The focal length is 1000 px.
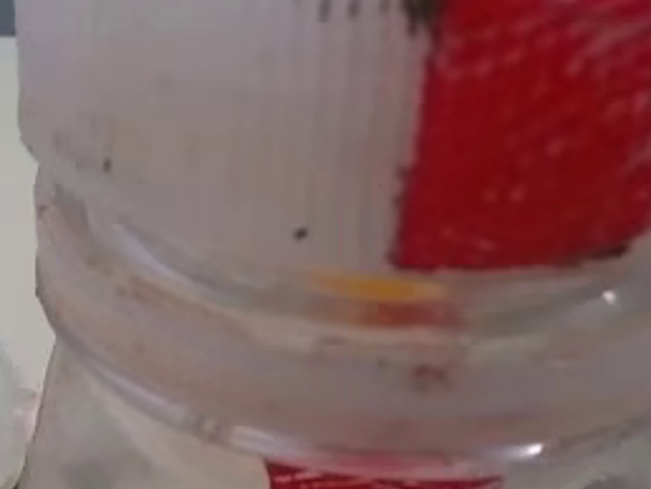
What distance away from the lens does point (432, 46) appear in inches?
2.74

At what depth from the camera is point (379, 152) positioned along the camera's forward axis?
7.1 centimetres

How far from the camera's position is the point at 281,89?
0.070m

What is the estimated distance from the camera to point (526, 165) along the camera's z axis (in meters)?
0.072

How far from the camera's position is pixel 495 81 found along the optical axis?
0.230 ft
